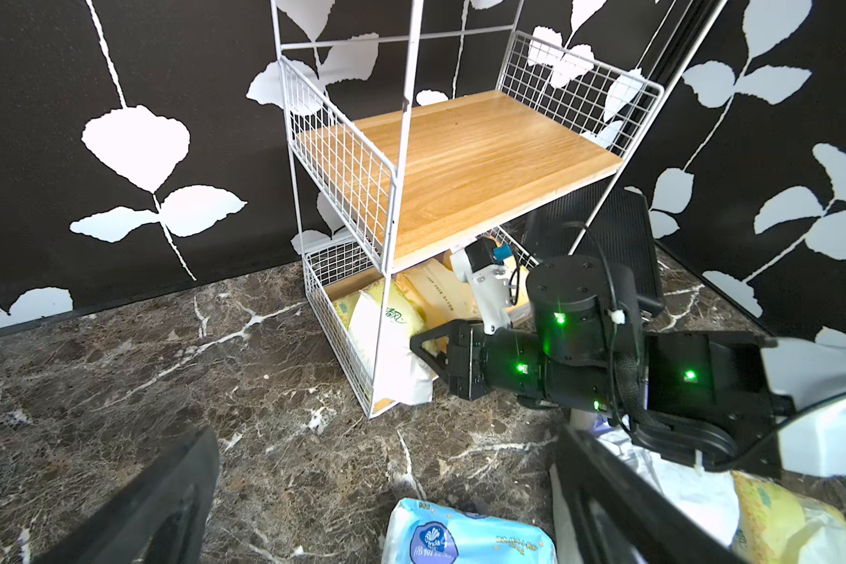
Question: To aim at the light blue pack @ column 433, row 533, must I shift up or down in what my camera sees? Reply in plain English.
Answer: Head down to aim at the light blue pack @ column 433, row 533.

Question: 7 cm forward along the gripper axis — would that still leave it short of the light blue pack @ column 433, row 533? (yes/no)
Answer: yes

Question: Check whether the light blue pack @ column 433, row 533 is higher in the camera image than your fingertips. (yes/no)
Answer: No.

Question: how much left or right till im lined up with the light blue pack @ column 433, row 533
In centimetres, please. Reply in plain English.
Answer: Roughly 3.6 cm to the right for the light blue pack @ column 433, row 533.

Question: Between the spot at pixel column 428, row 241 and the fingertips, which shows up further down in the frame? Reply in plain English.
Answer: The fingertips are further down in the frame.

